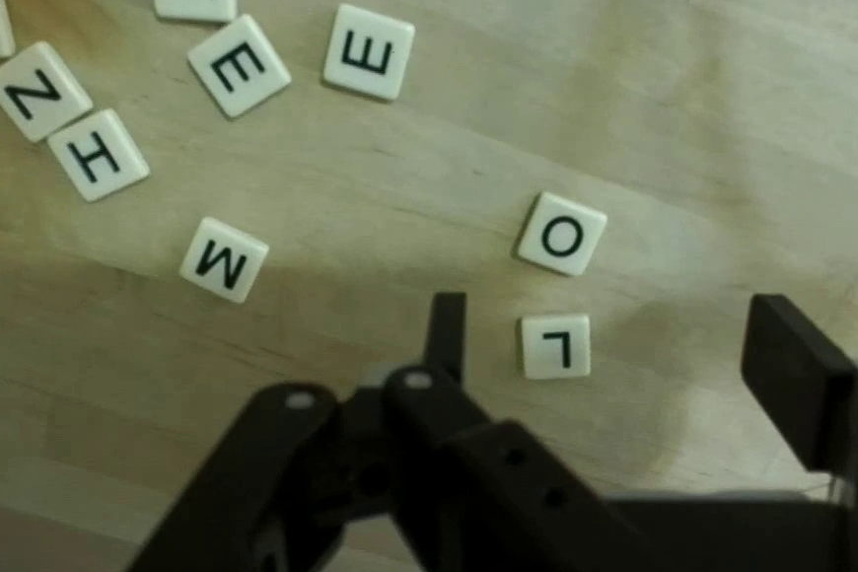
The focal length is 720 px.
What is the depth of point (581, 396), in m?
0.21
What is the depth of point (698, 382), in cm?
21.0
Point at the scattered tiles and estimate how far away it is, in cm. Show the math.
Pixel: (100, 157)
Edges: (67, 175), (131, 137)
Span in pixels = √((131 - 67)² + (175 - 137)²) = 74 px
True span ≈ 2.0 cm
Distance from the camera = focal length × true span / span in pixels = 720 × 2.0 / 74 = 19.5 cm
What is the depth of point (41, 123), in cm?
18.0
